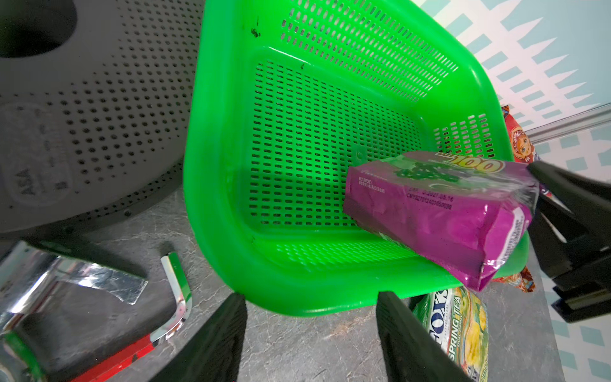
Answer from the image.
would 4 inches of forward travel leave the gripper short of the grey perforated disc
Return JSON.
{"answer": false}
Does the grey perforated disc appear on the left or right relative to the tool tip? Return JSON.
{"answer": "left"}
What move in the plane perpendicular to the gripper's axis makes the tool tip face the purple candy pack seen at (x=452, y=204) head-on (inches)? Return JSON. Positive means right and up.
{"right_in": 4.1, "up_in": 0.3}
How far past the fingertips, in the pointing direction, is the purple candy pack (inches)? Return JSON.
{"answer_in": 2.7}
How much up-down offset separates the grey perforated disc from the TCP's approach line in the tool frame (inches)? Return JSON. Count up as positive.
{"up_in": 3.0}
